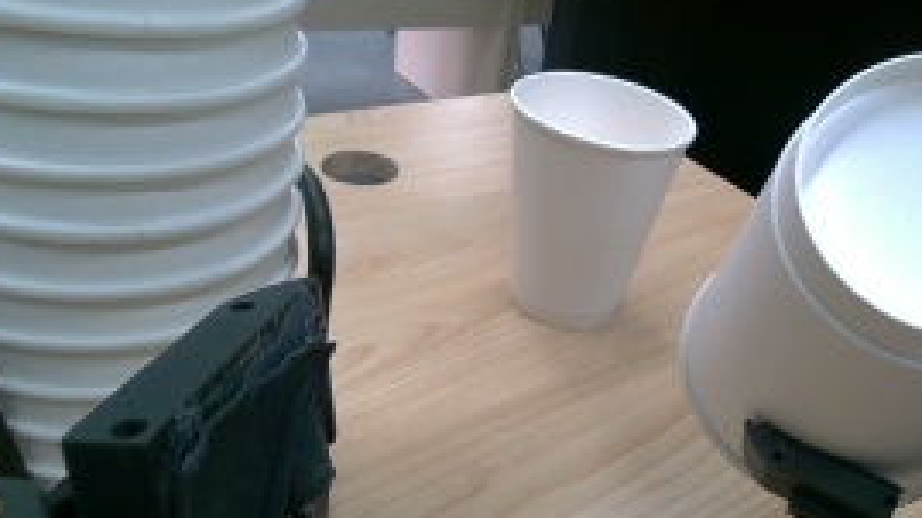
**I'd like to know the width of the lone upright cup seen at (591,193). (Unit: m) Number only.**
0.072

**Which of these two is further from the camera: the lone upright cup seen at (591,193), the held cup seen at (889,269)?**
lone upright cup

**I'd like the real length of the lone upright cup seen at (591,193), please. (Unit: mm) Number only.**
125

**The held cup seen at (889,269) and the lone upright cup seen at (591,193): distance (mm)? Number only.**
195

